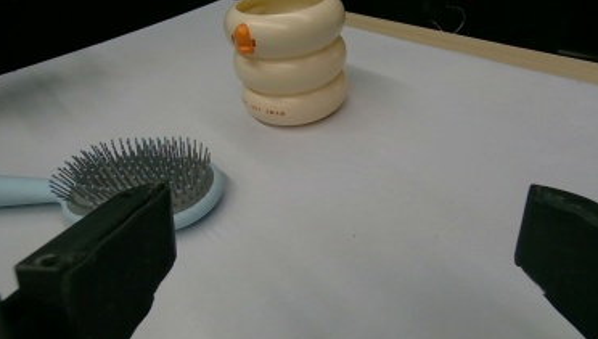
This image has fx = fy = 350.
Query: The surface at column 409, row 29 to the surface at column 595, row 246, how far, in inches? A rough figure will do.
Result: I'd say 20 in.
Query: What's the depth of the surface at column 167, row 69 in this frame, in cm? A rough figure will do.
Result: The surface at column 167, row 69 sits about 46 cm away.
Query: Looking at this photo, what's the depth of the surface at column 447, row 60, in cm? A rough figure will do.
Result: I'd say 38 cm.
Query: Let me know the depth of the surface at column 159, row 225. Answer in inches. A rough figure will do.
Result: It's 3 in away.
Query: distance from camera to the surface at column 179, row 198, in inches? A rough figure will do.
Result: Close to 9 in.
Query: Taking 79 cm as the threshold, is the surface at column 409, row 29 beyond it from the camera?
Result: no
